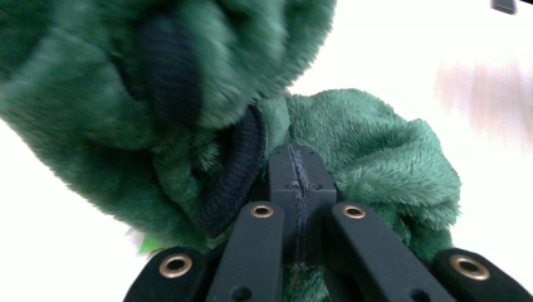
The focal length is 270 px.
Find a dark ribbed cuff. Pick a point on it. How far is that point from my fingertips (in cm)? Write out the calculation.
Where the fingertips would meet: pixel (289, 169), depth: about 11.4 cm
Dark ribbed cuff: pixel (235, 170), depth: about 9.0 cm
Ahead = object depth - fingertip depth = 9.0 - 11.4 = -2.4 cm
Right of the fingertips: about -2.0 cm
Down from the fingertips: about -0.1 cm
Total distance = sqrt(ahead^2 + right^2 + down^2) = sqrt((-2.4)^2 + (-2.0)^2 + (-0.1)^2) = 3.1 cm
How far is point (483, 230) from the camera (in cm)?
13.7
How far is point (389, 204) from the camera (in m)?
0.091
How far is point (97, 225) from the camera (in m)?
0.117
